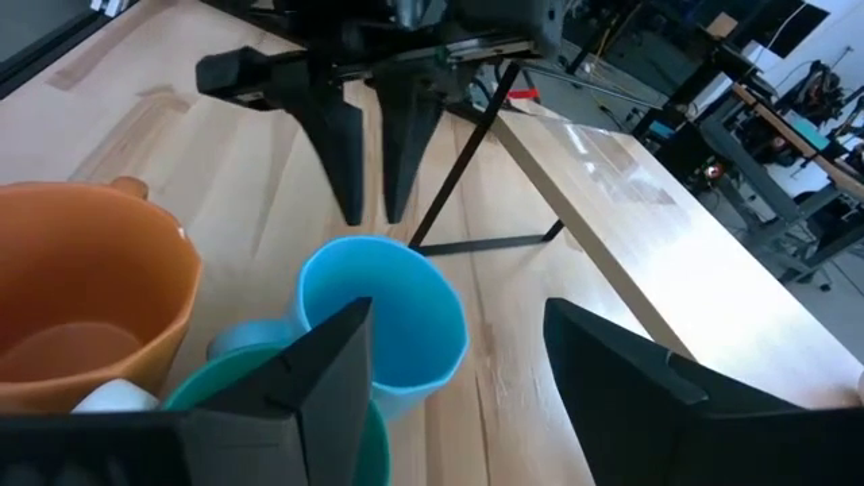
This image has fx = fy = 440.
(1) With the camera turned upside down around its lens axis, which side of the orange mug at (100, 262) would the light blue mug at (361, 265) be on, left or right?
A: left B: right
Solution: A
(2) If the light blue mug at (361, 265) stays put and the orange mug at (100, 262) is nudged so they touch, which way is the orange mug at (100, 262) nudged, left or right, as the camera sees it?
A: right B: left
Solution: A
